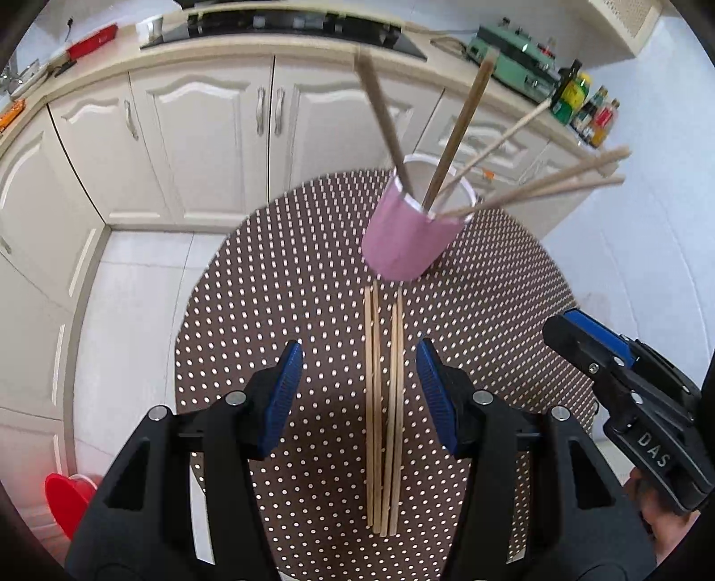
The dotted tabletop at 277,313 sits 24.2 centimeters from the camera.
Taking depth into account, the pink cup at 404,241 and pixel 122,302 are 109.2 centimeters apart.
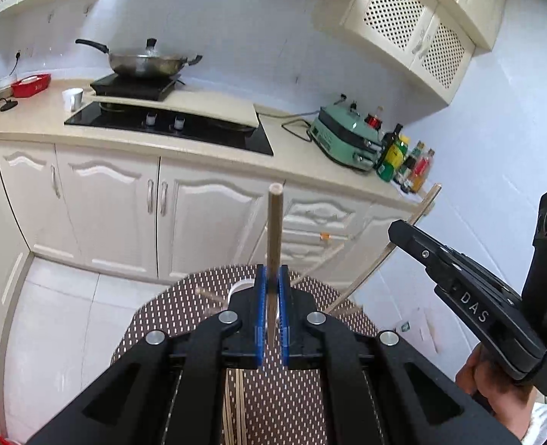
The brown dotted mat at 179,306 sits 37.3 centimeters from the camera.
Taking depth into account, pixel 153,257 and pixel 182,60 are 77.3 centimeters apart.
